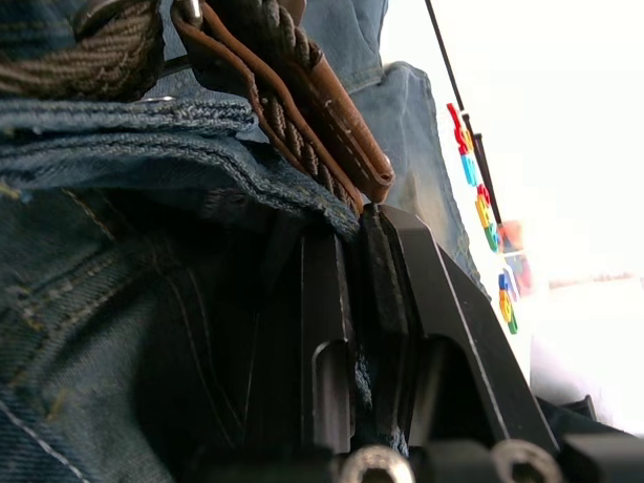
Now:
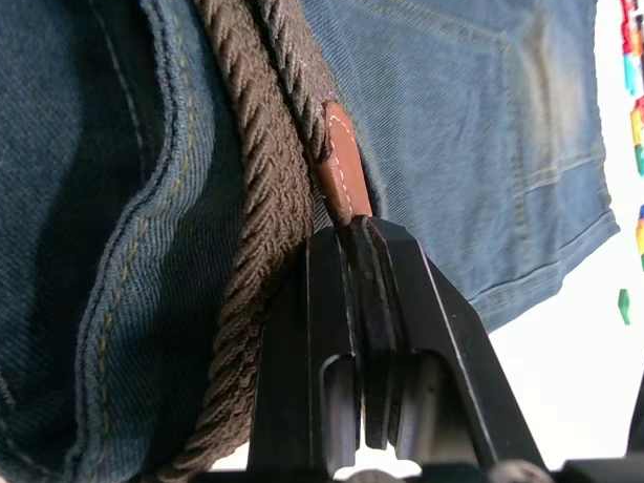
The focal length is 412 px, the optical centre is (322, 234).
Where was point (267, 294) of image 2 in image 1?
moved
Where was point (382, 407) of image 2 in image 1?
on the gripper
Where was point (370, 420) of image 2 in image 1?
on the gripper
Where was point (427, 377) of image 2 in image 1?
on the gripper
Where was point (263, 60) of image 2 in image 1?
out of view
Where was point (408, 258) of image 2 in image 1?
on the gripper
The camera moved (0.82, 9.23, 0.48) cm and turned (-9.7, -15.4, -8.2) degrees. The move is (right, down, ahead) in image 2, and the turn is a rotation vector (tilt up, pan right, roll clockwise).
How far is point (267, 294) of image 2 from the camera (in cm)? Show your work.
Match in image 1: it moved, so can't triangulate
Estimated depth ≈ 7.7 cm
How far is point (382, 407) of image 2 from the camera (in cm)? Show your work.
Match in image 1: it moves with the camera, so can't triangulate
Estimated depth ≈ 6.4 cm
